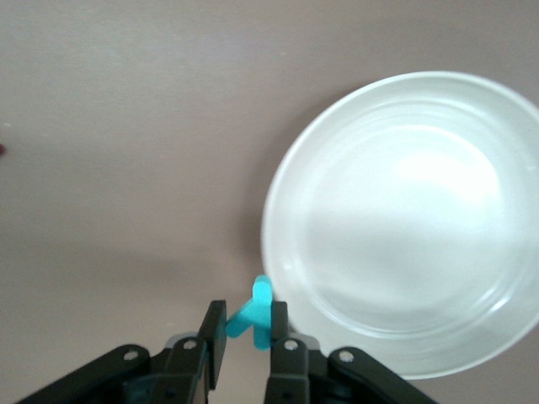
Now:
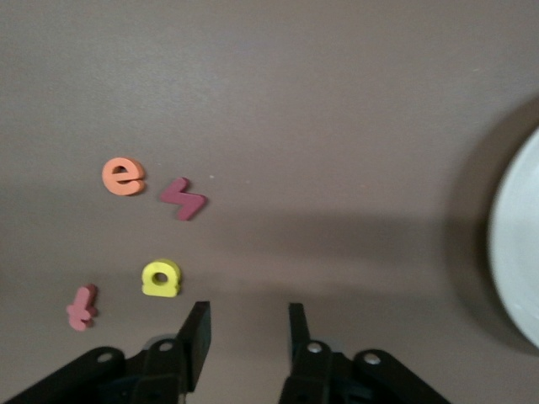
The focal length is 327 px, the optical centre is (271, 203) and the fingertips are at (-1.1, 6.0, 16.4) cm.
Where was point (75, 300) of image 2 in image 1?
out of view
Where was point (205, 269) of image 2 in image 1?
out of view
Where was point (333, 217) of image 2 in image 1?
[134, 185]
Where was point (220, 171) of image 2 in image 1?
[17, 120]
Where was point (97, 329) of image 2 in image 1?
out of view
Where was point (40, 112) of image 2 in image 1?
out of view
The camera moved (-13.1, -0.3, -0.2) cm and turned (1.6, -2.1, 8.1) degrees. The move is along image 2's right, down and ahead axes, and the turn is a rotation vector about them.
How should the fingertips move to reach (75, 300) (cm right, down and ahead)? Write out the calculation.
In image 1: out of view, so can't triangulate
Depth by eye: about 23.1 cm
Right of the camera: about -14.0 cm
Down from the camera: about 7.0 cm
From the fingertips = (right, down, depth) - fingertips = (-14.0, 7.0, 23.1) - (-1.1, 6.0, 16.4) = (-12.9, 1.0, 6.7) cm
Between the fingers? no
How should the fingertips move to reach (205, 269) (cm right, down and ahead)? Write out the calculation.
In image 1: out of view, so can't triangulate
Depth by eye: about 23.4 cm
Right of the camera = (x - centre x) * depth / focal length = (205 - 271) * 23.4 / 327 = -4.7 cm
Down from the camera = (y - centre y) * depth / focal length = (269 - 203) * 23.4 / 327 = 4.7 cm
From the fingertips = (right, down, depth) - fingertips = (-4.7, 4.7, 23.4) - (-1.1, 6.0, 16.4) = (-3.6, -1.3, 7.0) cm
Between the fingers? no
